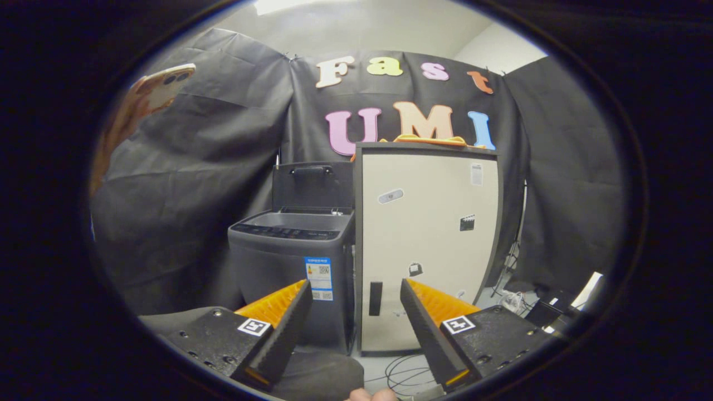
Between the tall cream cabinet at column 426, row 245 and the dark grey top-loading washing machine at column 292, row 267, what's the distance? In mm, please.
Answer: 330mm
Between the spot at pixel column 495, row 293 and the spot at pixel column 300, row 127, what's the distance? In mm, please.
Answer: 1803mm
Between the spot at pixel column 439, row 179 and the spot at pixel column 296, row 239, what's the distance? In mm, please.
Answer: 369mm
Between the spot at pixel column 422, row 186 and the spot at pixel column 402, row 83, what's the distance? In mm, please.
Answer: 924mm
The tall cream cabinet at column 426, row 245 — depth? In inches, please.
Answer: 15.7in
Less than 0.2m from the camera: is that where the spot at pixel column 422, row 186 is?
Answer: no
